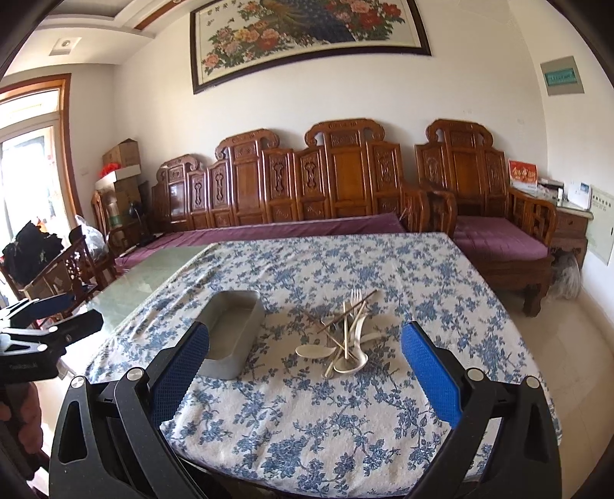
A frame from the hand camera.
[INFO] camera range to pixel (x=257, y=63): 1.25 metres
[INFO] pixel (x=257, y=63)–pixel (x=235, y=281) distance: 1.60 metres
[INFO] depth reading for pixel (x=235, y=281): 0.67 metres
